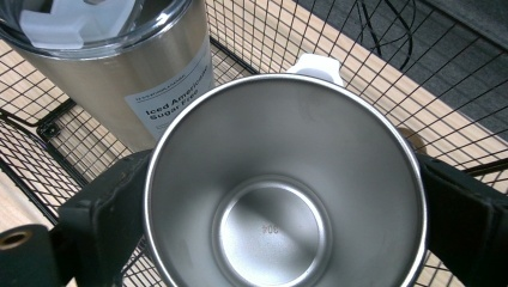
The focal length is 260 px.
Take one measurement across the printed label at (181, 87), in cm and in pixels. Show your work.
Physical size ≈ 5.3 cm
Opposite edges: (140, 118), (211, 66)
Size in the image = sqrt((211 - 140)^2 + (118 - 66)^2) = 88 px
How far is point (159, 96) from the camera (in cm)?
13.1
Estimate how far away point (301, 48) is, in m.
0.320
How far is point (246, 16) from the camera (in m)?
0.334
